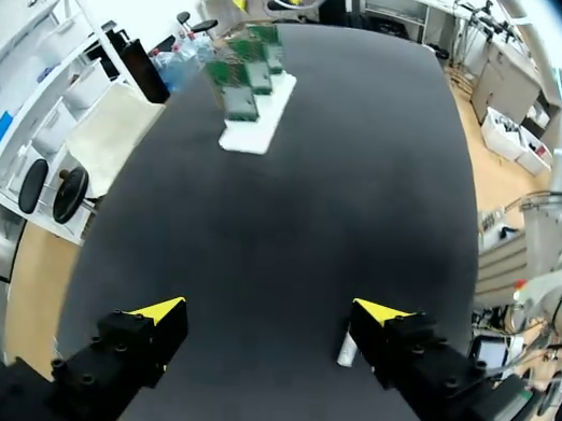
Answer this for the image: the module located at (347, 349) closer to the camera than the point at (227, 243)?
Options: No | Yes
Yes
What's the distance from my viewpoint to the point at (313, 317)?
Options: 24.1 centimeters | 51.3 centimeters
24.1 centimeters
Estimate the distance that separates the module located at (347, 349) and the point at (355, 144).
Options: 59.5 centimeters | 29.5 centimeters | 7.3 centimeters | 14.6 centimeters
29.5 centimeters
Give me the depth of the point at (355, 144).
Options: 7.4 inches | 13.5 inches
13.5 inches
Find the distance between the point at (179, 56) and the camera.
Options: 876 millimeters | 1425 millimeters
1425 millimeters
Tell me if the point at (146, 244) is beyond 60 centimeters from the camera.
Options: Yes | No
No
